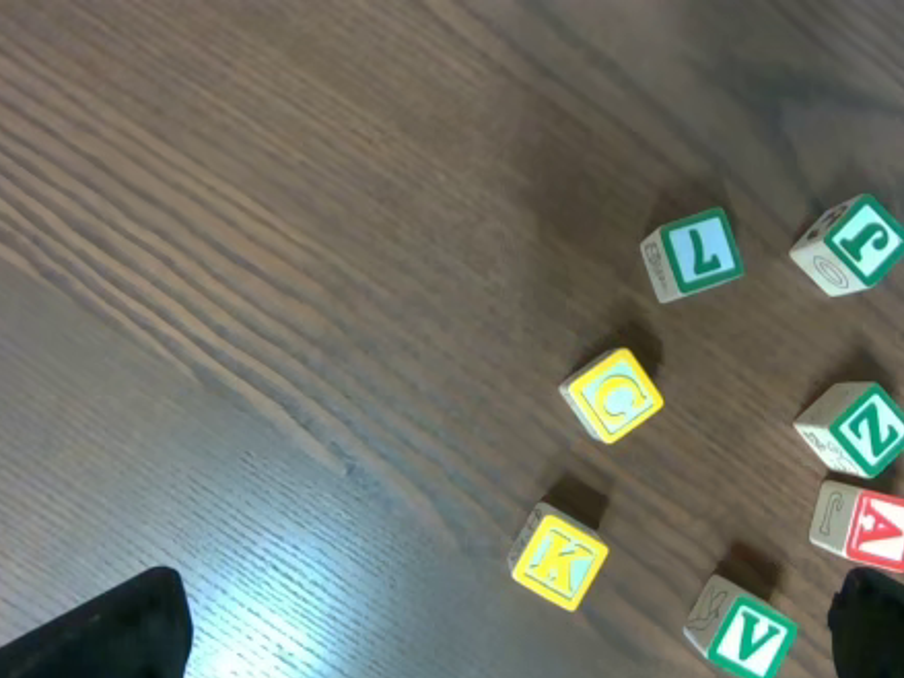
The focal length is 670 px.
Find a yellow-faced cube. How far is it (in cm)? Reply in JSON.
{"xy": [612, 394], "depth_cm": 27.5}
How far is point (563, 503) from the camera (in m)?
0.30
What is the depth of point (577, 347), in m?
0.30
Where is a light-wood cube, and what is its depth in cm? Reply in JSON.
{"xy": [855, 425], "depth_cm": 28.1}
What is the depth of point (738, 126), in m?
0.31
